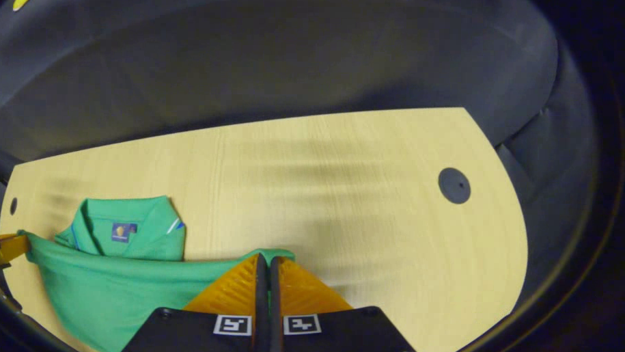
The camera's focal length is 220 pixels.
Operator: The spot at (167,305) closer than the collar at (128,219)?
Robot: Yes.
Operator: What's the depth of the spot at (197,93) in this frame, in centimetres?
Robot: The depth is 21.3 centimetres.
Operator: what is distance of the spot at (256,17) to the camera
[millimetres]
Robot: The camera is 143 millimetres from the spot at (256,17).
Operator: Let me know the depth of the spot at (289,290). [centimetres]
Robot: The depth is 9.8 centimetres.
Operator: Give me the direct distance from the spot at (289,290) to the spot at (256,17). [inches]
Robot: It comes to 9.2 inches.
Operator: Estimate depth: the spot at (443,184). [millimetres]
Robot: About 244 millimetres.
